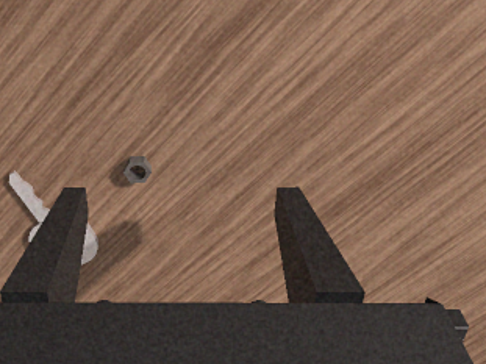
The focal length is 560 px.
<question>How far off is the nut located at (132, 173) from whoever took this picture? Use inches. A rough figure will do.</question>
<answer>9 in</answer>
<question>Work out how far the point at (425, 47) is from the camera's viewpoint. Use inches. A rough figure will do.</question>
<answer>8 in</answer>
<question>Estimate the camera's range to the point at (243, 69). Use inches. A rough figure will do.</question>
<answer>8 in</answer>
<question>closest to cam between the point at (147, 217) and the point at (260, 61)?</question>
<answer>The point at (260, 61)</answer>
